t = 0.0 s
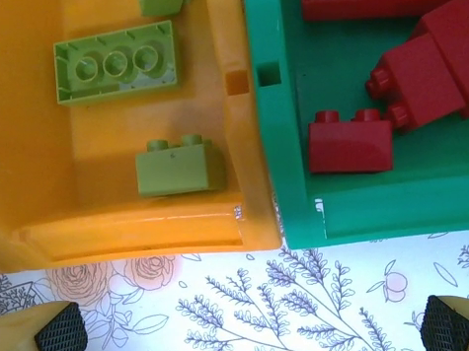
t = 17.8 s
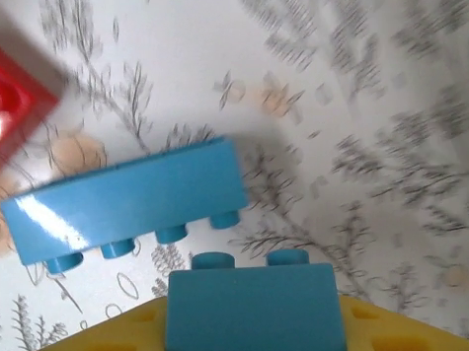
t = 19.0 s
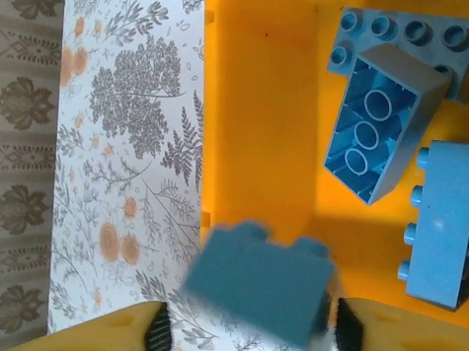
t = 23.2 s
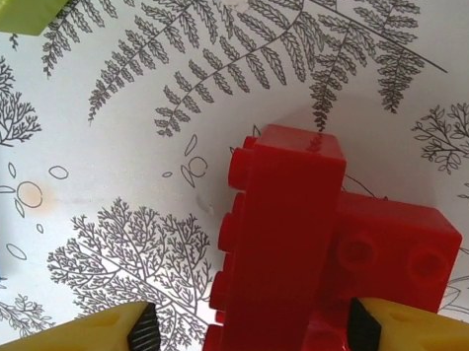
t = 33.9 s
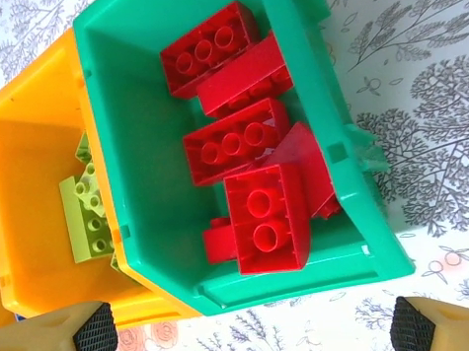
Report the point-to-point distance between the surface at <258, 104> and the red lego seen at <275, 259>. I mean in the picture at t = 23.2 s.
About 1.7 inches.
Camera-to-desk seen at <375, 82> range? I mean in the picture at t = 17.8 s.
The depth is 5.2 inches.
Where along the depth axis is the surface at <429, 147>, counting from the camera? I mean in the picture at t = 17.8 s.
Somewhere near 5.4 inches.
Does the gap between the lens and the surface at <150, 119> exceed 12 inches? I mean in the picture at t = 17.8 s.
no
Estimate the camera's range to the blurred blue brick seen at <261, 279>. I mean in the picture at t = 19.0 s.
The blurred blue brick seen at <261, 279> sits about 3.6 inches away.
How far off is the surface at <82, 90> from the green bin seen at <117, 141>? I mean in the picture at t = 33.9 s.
Looks like 1.6 inches.
